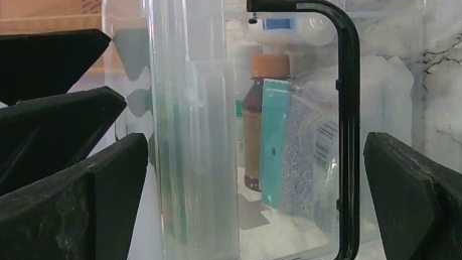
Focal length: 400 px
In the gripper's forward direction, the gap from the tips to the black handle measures 1.3 centimetres.
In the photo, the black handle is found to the right of the gripper.
